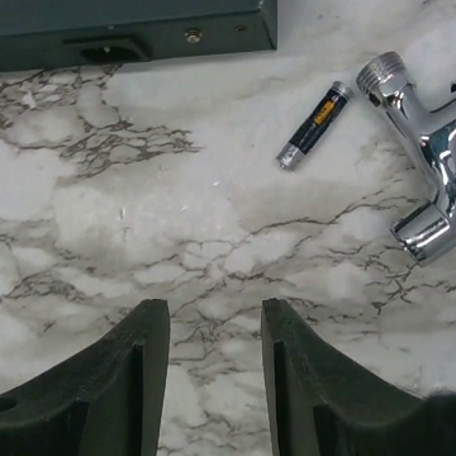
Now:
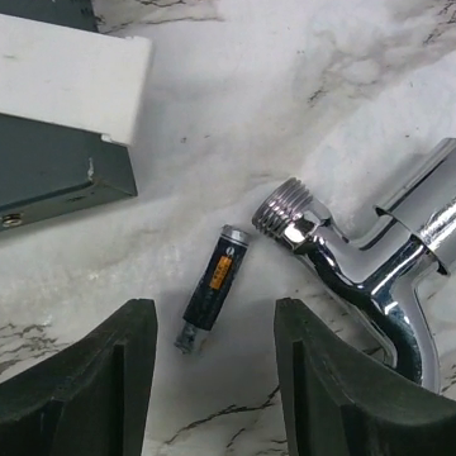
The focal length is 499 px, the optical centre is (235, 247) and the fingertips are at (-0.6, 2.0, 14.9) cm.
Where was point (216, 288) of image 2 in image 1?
[318, 123]
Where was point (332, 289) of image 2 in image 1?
[404, 136]
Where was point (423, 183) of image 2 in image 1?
out of view
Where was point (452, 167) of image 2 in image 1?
out of view
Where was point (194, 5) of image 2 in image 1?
out of view
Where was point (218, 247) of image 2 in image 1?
[326, 95]
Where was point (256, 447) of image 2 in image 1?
[316, 251]
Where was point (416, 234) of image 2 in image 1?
out of view
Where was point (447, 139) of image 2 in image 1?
out of view
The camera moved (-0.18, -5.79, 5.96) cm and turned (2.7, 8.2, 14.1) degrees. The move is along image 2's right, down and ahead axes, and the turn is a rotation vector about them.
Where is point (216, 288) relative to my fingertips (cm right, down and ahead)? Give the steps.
Match in image 1: (318, 123)
Lens distortion: small
With the camera's turn undone = (318, 123) rotated by (-2.7, -8.2, -14.1) degrees = (217, 141)
Disparity in y = 141 − 288 = -147 px
Pixels from centre = 141 − 247 = -106 px
Depth = (focal length × move down − pixels from centre × move ahead) / disparity = (499 × (-5.79) − (-106) × 5.96) / (-147) = (-2889.21 − (-631.76)) / (-147) = -2257.45 / (-147) = 15.4 cm
Right of the camera = (x − centre x) × depth / focal length = (216 − 235) × 15.4 / 499 = -0.6 cm
Down from the camera = (y − centre y) × depth / focal length = (288 − 247) × 15.4 / 499 = 1.3 cm
Offset = (right, down, depth) − fingertips = (-0.6, 1.3, 15.4) − (-0.6, 2.0, 14.9) = (0.0, -0.7, 0.5) cm
Between the fingers? maybe
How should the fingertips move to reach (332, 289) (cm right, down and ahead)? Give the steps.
Match in image 1: (404, 136)
Lens distortion: small
With the camera's turn undone = (404, 136) rotated by (-2.7, -8.2, -14.1) degrees = (299, 136)
Disparity in y = 136 − 289 = -153 px
Pixels from centre = 136 − 247 = -111 px
Depth = (focal length × move down − pixels from centre × move ahead) / disparity = (499 × (-5.79) − (-111) × 5.96) / (-153) = (-2889.21 − (-661.56)) / (-153) = -2227.65 / (-153) = 14.6 cm
Right of the camera = (x − centre x) × depth / focal length = (332 − 235) × 14.6 / 499 = 2.8 cm
Down from the camera = (y − centre y) × depth / focal length = (289 − 247) × 14.6 / 499 = 1.2 cm
Offset = (right, down, depth) − fingertips = (2.8, 1.2, 14.6) − (-0.6, 2.0, 14.9) = (3.4, -0.8, -0.3) cm
Between the fingers? maybe
